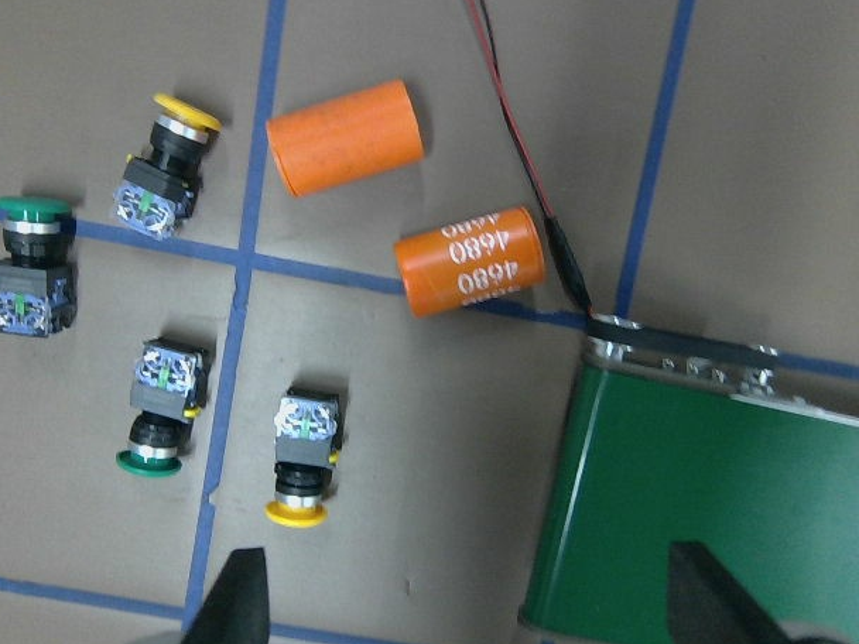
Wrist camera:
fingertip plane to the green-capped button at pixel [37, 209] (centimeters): 21.8
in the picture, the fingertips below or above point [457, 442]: below
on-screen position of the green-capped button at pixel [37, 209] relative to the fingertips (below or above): above
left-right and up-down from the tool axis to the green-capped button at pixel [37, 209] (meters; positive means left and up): [0.224, 0.098]
